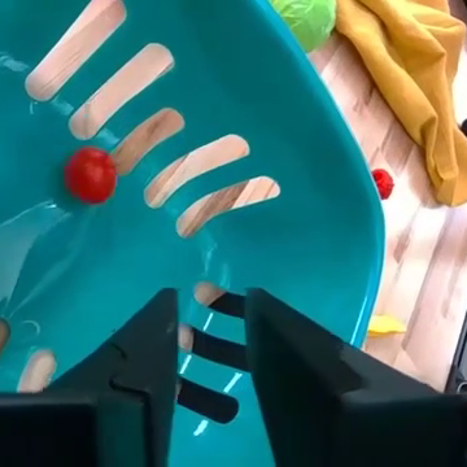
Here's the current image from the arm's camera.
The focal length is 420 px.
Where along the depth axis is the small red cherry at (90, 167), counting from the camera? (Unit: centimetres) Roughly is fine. Depth: 20 cm.
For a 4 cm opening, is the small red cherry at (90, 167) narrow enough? Yes.
